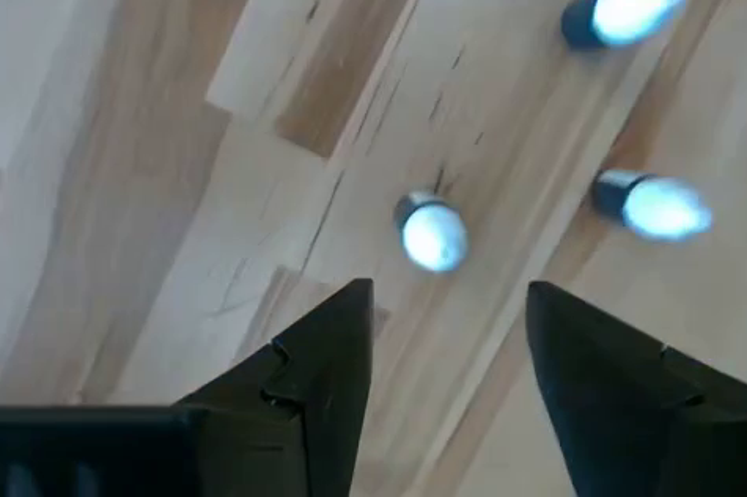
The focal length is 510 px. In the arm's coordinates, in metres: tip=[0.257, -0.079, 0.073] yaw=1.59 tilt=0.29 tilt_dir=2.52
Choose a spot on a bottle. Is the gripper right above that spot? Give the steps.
Bottle: pixel (428, 220)
Spot straight below the gripper: (425, 270)
Gap right in the image ≈ 0.001 m
Gap up in the image ≈ 0.014 m
Image right, in the arm's axes = (cos(yaw), sin(yaw)) = (cos(1.59), sin(1.59)) = (-0.019, 1.000)
Image up, in the arm's axes = (-sin(yaw), cos(yaw)) = (-1.000, -0.019)
Move = gap right × image right + gap up × image up = 0.001 × (-0.019, 1.000) + 0.014 × (-1.000, -0.019) = (-0.014, 0.001) m
Target = tip + move = (0.257, -0.079) + (-0.014, 0.001) = (0.243, -0.078) m
Distance to move = √((-0.014)² + 0.001²) = 0.014 m
Lined up (within 0.02 m)? 0.014 < 0.02, so yes
